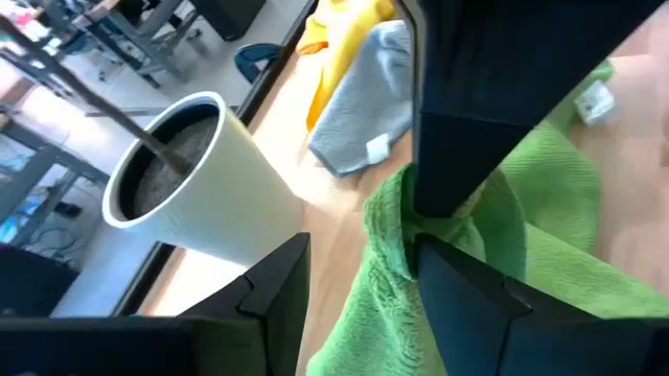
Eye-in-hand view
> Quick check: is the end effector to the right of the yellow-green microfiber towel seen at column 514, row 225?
no
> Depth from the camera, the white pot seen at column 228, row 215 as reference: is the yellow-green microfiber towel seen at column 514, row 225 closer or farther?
closer
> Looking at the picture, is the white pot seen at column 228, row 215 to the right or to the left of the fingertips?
left
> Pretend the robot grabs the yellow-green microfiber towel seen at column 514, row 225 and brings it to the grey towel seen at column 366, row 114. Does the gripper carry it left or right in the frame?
left
